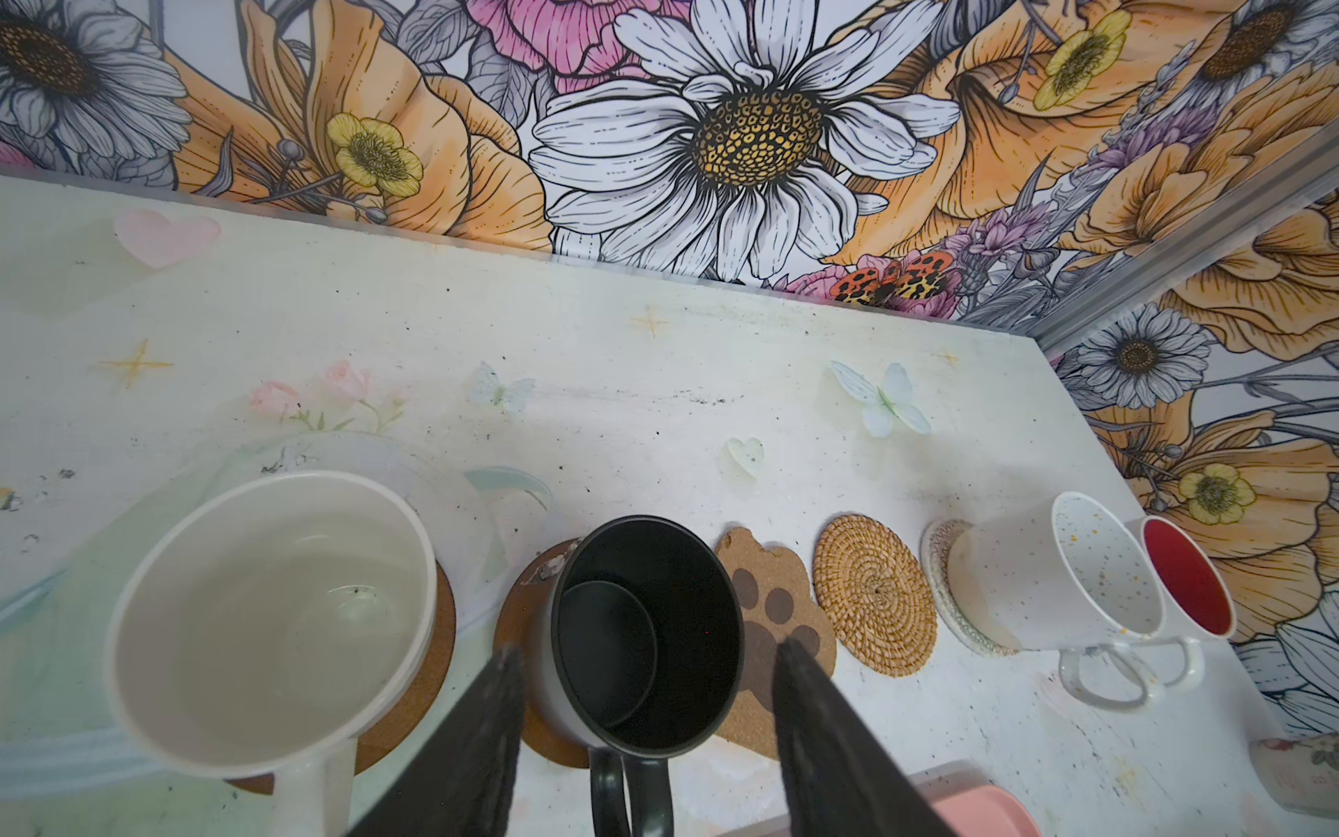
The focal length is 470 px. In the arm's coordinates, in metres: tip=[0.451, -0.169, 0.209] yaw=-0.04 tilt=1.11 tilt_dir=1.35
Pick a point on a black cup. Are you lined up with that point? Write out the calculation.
Black cup: at (653, 637)
Where the gripper would land if lowered straight down: (565, 709)
Gap right in the picture ~ 0.064 m
Gap up in the picture ~ 0.041 m
Picture right, in the arm's axes = (cos(yaw), sin(yaw)) = (cos(-0.04), sin(-0.04)) = (0.999, -0.040)
Picture up, in the arm's axes = (-sin(yaw), cos(yaw)) = (0.040, 0.999)
Move = gap right * picture right + gap up * picture up = 0.064 * (0.999, -0.040) + 0.041 * (0.040, 0.999) = (0.066, 0.038) m
Target = tip + move = (0.451, -0.169) + (0.066, 0.038) = (0.517, -0.131) m
Length of the move = sqrt(0.066**2 + 0.038**2) = 0.076 m
Lined up (within 0.02 m)? 0.076 >= 0.02, so no
